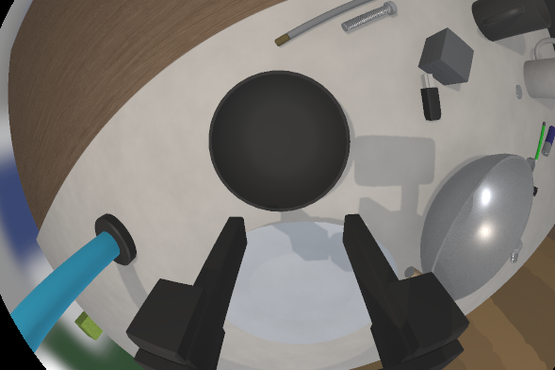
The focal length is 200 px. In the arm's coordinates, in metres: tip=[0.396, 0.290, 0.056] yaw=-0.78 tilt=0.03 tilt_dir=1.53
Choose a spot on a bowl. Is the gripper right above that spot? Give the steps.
Bowl: pixel (279, 141)
Going straight down, the gripper lands at: (295, 196)
Error right in the image ≈ -0.015 m
Error up in the image ≈ 0.049 m
Image right, in the arm's axes = (cos(yaw), sin(yaw)) = (cos(-0.78), sin(-0.78)) = (0.711, -0.703)
Image up, in the arm's axes = (-sin(yaw), cos(yaw)) = (0.703, 0.711)
Move = error right × image right + error up × image up = -0.015 × (0.711, -0.703) + 0.049 × (0.703, 0.711) = (0.024, 0.045) m
New position = tip + move = (0.396, 0.290) + (0.024, 0.045) = (0.420, 0.335) m
Length of the move = √(0.024² + 0.045²) = 0.051 m
Lined up (within 0.02 m)? 0.051 ≥ 0.02, so no
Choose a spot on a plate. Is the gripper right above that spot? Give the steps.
Plate: pixel (299, 285)
Going straight down, the gripper lands at: (295, 196)
Error right in the image ≈ 0.002 m
Error up in the image ≈ -0.137 m
Image right, in the arm's axes = (cos(yaw), sin(yaw)) = (cos(-0.78), sin(-0.78)) = (0.711, -0.703)
Image up, in the arm's axes = (-sin(yaw), cos(yaw)) = (0.703, 0.711)
Move = error right × image right + error up × image up = 0.002 × (0.711, -0.703) + (-0.137) × (0.703, 0.711) = (-0.095, -0.099) m
New position = tip + move = (0.396, 0.290) + (-0.095, -0.099) = (0.301, 0.191) m
Length of the move = √((-0.095)² + (-0.099)²) = 0.137 m
Lined up (within 0.02 m)? 0.137 ≥ 0.02, so no
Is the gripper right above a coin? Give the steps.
Coin: pixel (518, 92)
Going straight down, the gripper lands at: (295, 196)
Error right in the image ≈ 0.364 m
Error up in the image ≈ 0.141 m
Image right, in the arm's axes = (cos(yaw), sin(yaw)) = (cos(-0.78), sin(-0.78)) = (0.711, -0.703)
Image up, in the arm's axes = (-sin(yaw), cos(yaw)) = (0.703, 0.711)
Move = error right × image right + error up × image up = 0.364 × (0.711, -0.703) + 0.141 × (0.703, 0.711) = (0.358, -0.156) m
New position = tip + move = (0.396, 0.290) + (0.358, -0.156) = (0.754, 0.134) m
Length of the move = √(0.358² + (-0.156)²) = 0.391 m
Lined up (within 0.02 m)? 0.391 ≥ 0.02, so no
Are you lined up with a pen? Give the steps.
Pen: pixel (325, 17)
Going straight down, the gripper lands at: (295, 196)
Error right in the image ≈ 0.031 m
Error up in the image ≈ 0.172 m
Image right, in the arm's axes = (cos(yaw), sin(yaw)) = (cos(-0.78), sin(-0.78)) = (0.711, -0.703)
Image up, in the arm's axes = (-sin(yaw), cos(yaw)) = (0.703, 0.711)
Move = error right × image right + error up × image up = 0.031 × (0.711, -0.703) + 0.172 × (0.703, 0.711) = (0.143, 0.100) m
New position = tip + move = (0.396, 0.290) + (0.143, 0.100) = (0.539, 0.390) m
Length of the move = √(0.143² + 0.100²) = 0.174 m
Lined up (within 0.02 m)? 0.174 ≥ 0.02, so no
